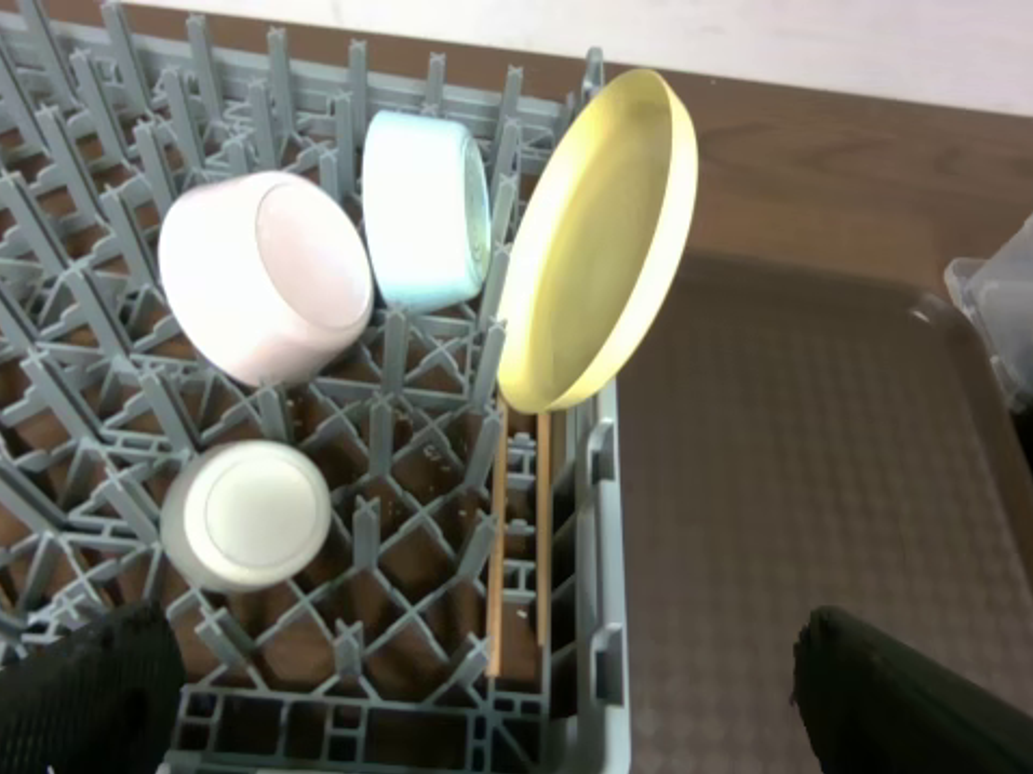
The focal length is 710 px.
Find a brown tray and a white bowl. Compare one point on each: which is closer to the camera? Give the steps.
Brown tray: at (830, 489), depth ≈ 44.5 cm
White bowl: at (262, 256), depth ≈ 33.5 cm
Depths: 33.5 < 44.5
Answer: white bowl
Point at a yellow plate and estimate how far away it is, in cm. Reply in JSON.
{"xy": [608, 215], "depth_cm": 39.0}
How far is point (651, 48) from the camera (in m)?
0.640
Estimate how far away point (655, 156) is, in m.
0.350
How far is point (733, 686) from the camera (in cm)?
37.3
